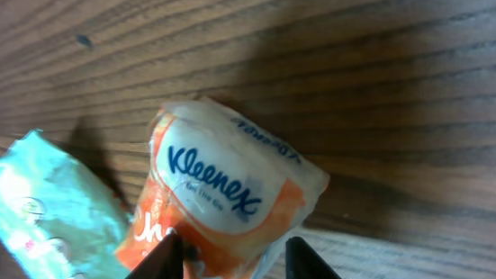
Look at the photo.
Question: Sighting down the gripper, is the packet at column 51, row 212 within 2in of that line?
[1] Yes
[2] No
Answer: 2

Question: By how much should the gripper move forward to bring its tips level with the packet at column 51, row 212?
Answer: 2.1cm.

